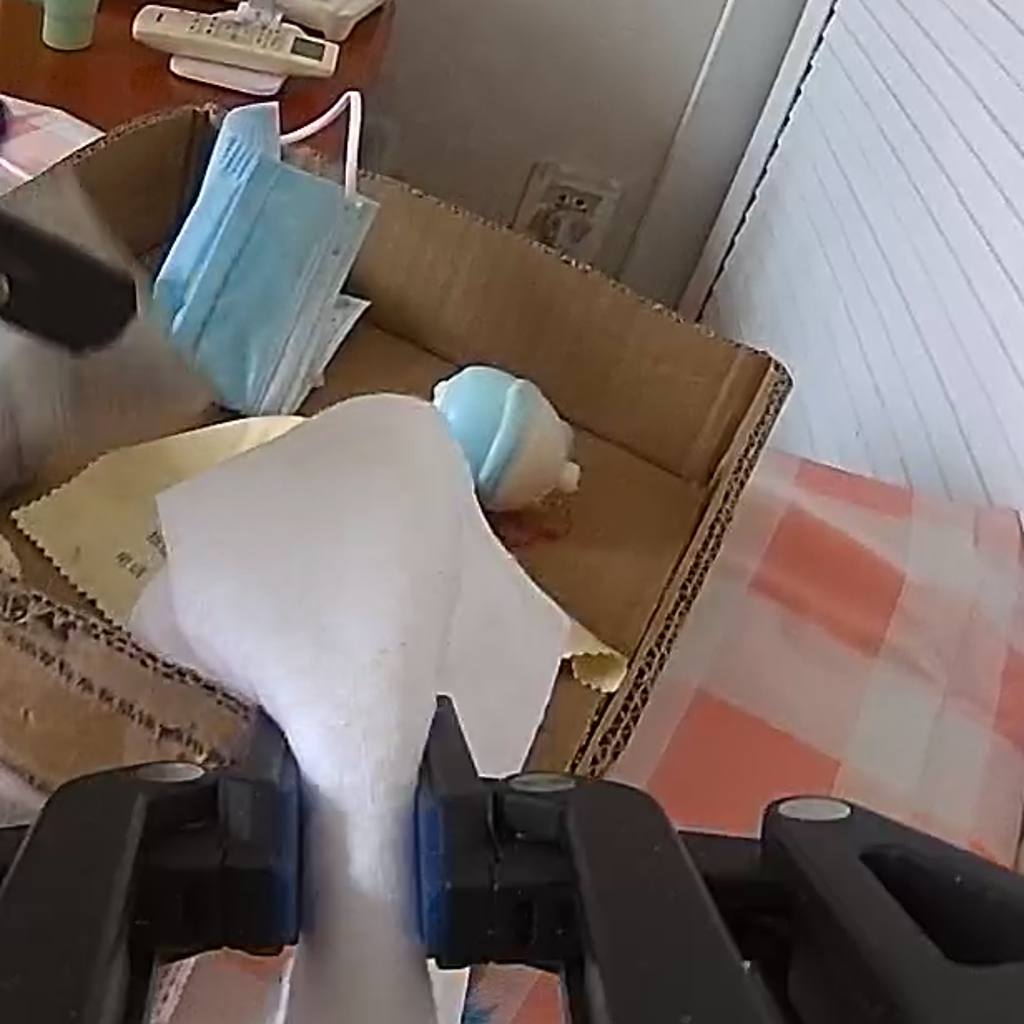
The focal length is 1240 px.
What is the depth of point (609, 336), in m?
0.45
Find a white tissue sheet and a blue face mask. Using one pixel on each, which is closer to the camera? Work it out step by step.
White tissue sheet: at (338, 582), depth ≈ 14.6 cm
Blue face mask: at (255, 305), depth ≈ 41.2 cm
Compare the depths: 14.6 < 41.2
Answer: white tissue sheet
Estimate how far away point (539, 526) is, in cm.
41.4
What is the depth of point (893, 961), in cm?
6.5
